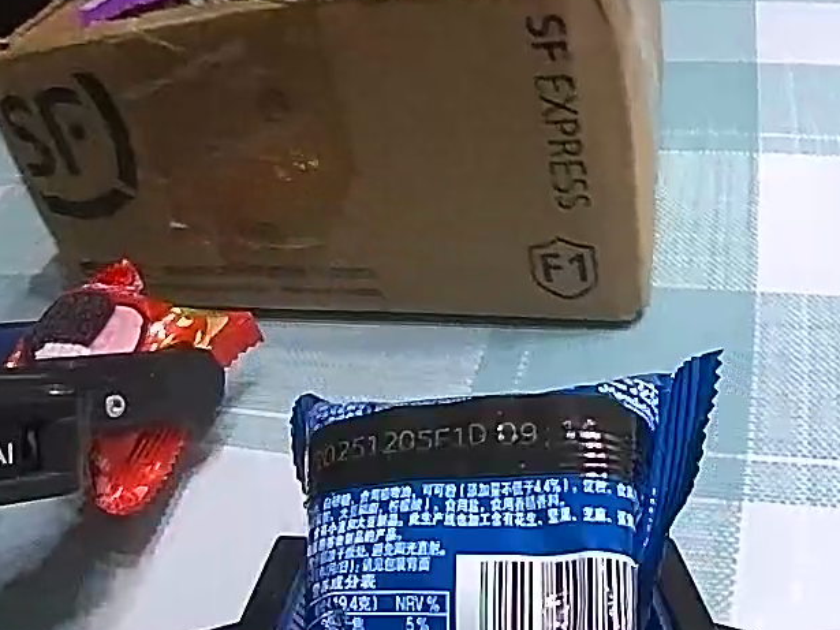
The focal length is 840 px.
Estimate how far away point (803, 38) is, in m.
0.332
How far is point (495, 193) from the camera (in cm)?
20.3
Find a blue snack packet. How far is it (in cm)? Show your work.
Pixel: (484, 543)
Edges: (306, 574), (652, 567)
Span in the image = √((652 - 306)² + (574 - 567)²) = 346 px
Physical span ≈ 4.3 cm
Depth = focal length × physical span / span in the image = 840 × 4.3 / 346 = 10.4 cm
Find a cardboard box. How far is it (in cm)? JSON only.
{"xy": [445, 148], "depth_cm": 19.6}
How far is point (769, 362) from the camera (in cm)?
20.8
